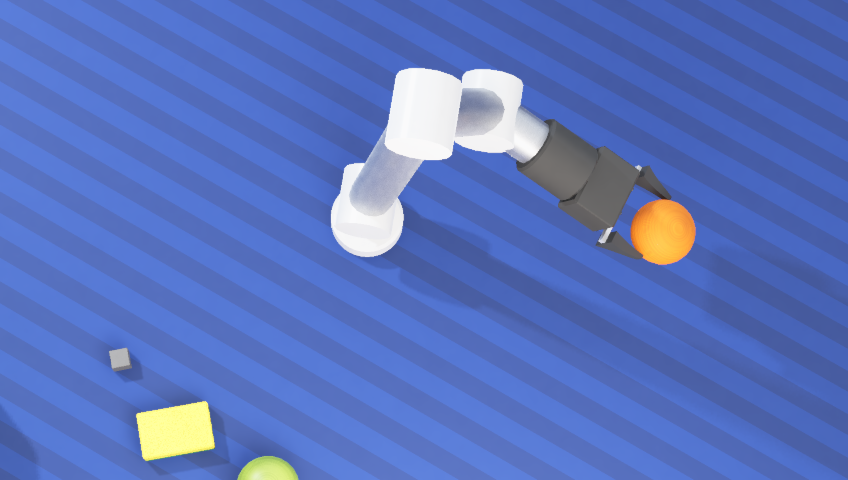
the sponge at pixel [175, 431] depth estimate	240 cm
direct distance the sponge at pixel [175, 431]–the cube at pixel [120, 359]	12 cm
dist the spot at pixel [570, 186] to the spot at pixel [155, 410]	61 cm
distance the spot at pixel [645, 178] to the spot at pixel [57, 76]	81 cm
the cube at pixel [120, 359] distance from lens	242 cm
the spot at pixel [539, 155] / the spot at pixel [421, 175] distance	33 cm
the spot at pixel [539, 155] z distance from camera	223 cm
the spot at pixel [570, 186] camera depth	224 cm
